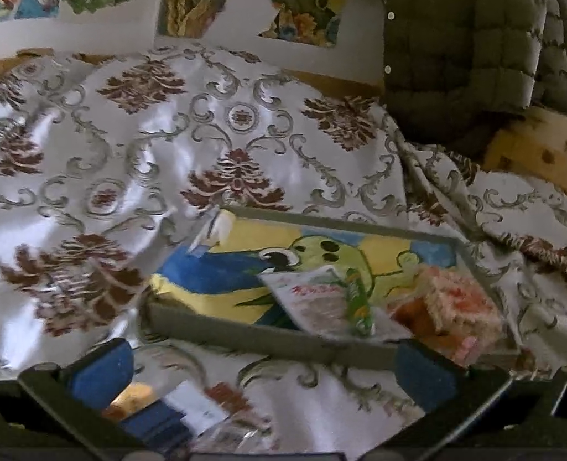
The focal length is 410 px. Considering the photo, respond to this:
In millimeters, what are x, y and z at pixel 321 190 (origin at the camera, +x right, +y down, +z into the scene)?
(63, -66, 680)

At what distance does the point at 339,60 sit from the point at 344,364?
3.516ft

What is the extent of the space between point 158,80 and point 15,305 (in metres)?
0.556

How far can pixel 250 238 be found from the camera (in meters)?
0.545

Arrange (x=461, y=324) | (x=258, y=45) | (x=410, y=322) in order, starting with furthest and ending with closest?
(x=258, y=45) → (x=410, y=322) → (x=461, y=324)

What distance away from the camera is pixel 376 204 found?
2.238 ft

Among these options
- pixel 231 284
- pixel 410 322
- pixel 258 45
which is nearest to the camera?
pixel 410 322

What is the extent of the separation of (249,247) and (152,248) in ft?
0.413

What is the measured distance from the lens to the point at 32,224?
0.418 meters

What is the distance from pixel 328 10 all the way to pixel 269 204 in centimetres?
80.4

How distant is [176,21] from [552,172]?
1025mm

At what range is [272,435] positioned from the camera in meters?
0.280

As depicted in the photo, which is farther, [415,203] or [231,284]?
[415,203]

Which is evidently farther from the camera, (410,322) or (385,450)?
(410,322)

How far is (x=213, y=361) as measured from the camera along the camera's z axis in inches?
13.11

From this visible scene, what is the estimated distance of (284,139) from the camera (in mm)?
731

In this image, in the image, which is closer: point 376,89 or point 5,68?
point 5,68

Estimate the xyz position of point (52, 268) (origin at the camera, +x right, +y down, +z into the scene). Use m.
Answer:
(-0.235, 0.037, 0.371)

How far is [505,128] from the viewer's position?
0.756m

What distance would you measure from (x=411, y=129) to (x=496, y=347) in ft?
2.240

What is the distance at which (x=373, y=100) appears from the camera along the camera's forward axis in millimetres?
1052

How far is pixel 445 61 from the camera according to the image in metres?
0.822

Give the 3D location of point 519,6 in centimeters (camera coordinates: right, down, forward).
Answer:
(49.2, -46.5, 65.4)
